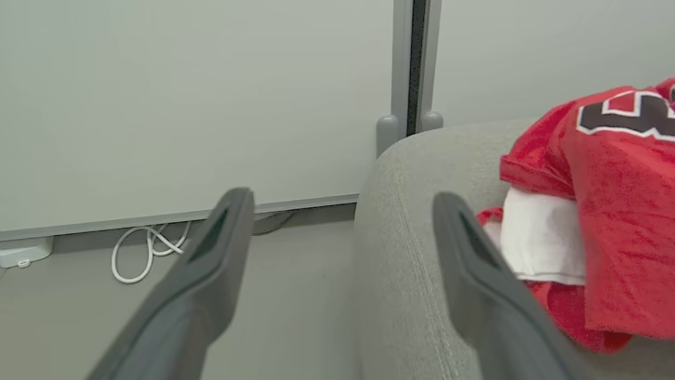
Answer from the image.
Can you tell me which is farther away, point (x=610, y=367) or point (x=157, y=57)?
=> Point (x=157, y=57).
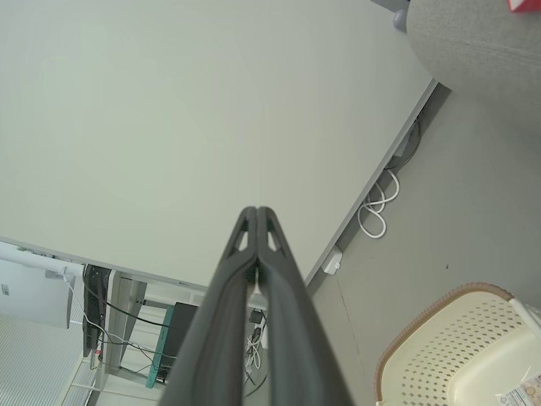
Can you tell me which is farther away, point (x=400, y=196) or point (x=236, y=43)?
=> Point (x=400, y=196).
